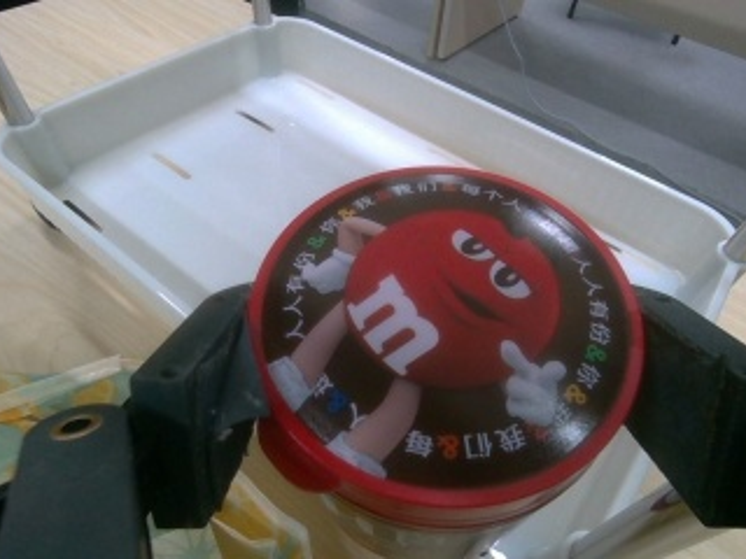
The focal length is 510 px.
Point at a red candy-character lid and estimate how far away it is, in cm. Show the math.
Location: (448, 350)
Endpoints: (261, 362), (639, 331)
Span in the image = √((639 - 261)² + (362 - 331)²) = 379 px
Actual span ≈ 6.0 cm
Distance = focal length · actual span / span in the image = 510 · 6.0 / 379 = 8.1 cm
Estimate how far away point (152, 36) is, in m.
0.457
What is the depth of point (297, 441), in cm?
7.1
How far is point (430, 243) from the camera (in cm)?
8.9
